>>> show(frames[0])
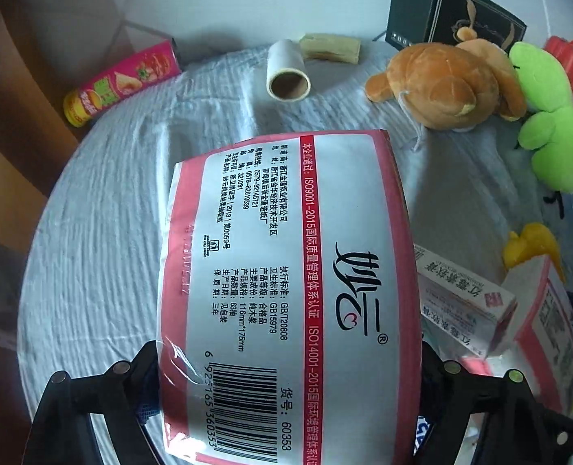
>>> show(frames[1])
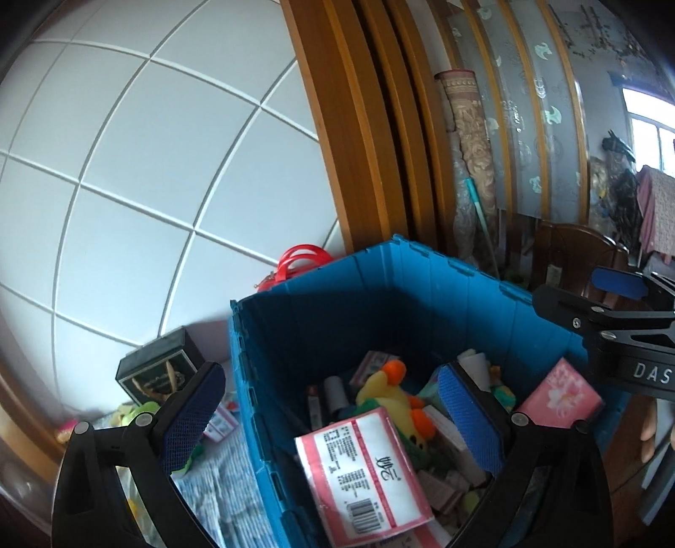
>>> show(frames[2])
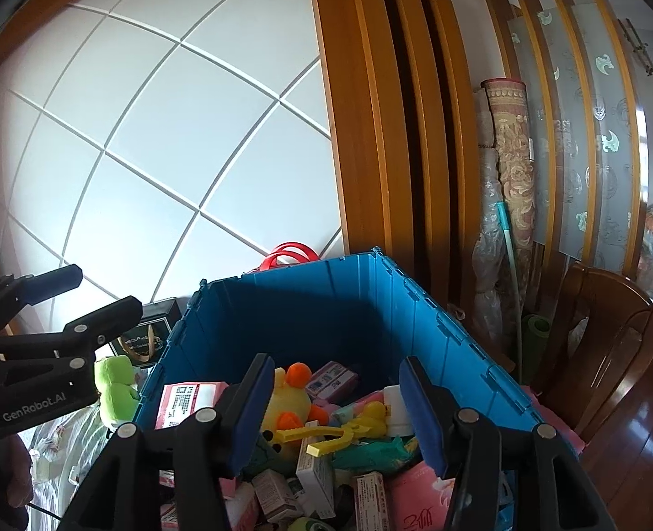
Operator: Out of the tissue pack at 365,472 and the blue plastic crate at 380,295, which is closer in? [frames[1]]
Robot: Weighing the tissue pack at 365,472 against the blue plastic crate at 380,295 for camera distance, the nearer is the tissue pack.
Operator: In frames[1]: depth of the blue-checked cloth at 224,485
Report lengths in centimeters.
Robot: The distance from the camera to the blue-checked cloth at 224,485 is 42.2 centimetres.
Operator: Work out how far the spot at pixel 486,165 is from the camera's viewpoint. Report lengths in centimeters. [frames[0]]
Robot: Looking through the camera, the spot at pixel 486,165 is about 22.6 centimetres away.
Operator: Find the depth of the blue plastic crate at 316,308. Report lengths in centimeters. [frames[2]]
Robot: The distance from the camera to the blue plastic crate at 316,308 is 64.4 centimetres.
